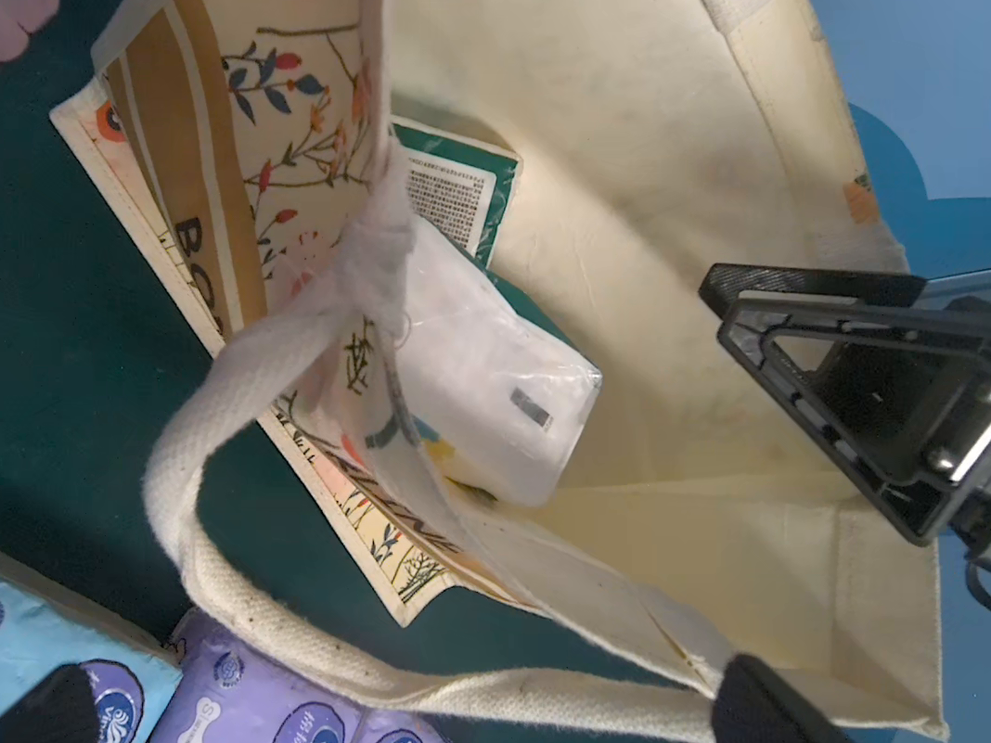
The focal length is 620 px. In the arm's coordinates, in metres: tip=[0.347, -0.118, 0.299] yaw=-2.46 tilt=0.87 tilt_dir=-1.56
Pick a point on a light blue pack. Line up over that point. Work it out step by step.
Light blue pack: at (7, 623)
Going straight down, the gripper lands at: (83, 483)
Error right in the picture ≈ -0.032 m
Error up in the picture ≈ -0.045 m
Picture right, in the arm's axes = (cos(yaw), sin(yaw)) = (cos(-2.46), sin(-2.46)) = (-0.777, -0.630)
Picture up, in the arm's axes = (-sin(yaw), cos(yaw)) = (0.630, -0.777)
Move = error right × picture right + error up × picture up = -0.032 × (-0.777, -0.630) + (-0.045) × (0.630, -0.777) = (-0.003, 0.055) m
New position = tip + move = (0.347, -0.118) + (-0.003, 0.055) = (0.344, -0.063) m
Distance to move = √((-0.003)² + 0.055²) = 0.055 m
Lined up before moving (within 0.02 m)? 0.055 ≥ 0.02, so no
